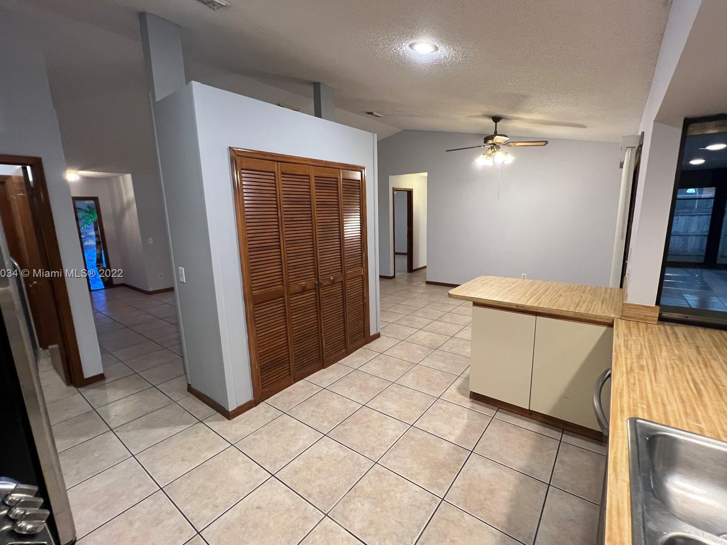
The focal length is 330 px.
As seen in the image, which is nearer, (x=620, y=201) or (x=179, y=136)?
(x=179, y=136)

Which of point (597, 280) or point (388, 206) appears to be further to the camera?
point (388, 206)

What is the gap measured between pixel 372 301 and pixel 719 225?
9.11 ft

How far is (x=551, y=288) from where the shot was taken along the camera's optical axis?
257 centimetres

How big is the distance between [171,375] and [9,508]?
8.94 feet

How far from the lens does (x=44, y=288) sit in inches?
116

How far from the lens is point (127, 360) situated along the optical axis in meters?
3.51

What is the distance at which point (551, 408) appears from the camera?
7.35 feet

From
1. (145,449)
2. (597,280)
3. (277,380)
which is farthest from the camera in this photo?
(597,280)

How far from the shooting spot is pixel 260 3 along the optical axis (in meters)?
1.76

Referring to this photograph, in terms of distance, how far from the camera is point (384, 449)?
209 cm

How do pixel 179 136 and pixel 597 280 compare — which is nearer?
pixel 179 136

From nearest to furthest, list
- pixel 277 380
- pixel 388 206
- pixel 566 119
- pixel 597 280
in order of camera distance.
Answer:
1. pixel 277 380
2. pixel 566 119
3. pixel 597 280
4. pixel 388 206

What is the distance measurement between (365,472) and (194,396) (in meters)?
1.66

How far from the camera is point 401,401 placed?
2.61 meters

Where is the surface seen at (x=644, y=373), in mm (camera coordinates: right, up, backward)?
(1115, -400, -1281)

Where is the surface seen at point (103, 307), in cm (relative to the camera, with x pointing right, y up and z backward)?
(-438, -59, -558)

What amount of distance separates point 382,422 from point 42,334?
3824mm

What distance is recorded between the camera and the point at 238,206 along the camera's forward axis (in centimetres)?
229

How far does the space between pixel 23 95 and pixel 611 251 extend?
680cm

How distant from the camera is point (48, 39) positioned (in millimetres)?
2428

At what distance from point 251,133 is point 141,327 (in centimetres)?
358

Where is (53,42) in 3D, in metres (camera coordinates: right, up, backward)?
(-2.29, 1.70, -2.47)
